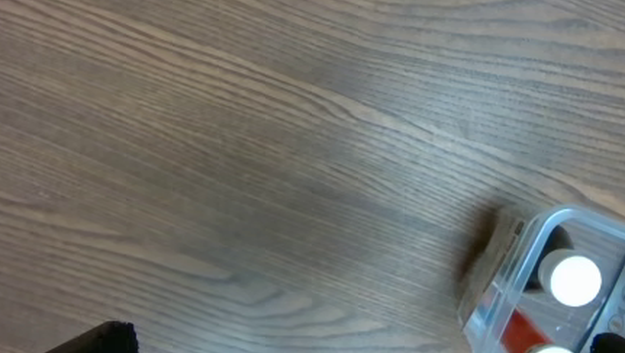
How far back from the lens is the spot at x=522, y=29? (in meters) The depth is 0.352m.
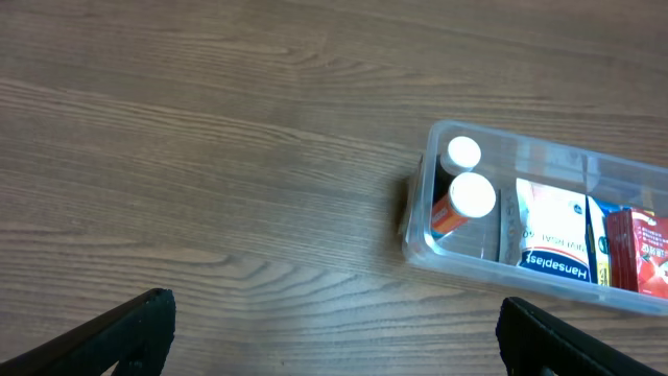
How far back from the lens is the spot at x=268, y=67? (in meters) The depth is 0.440m.
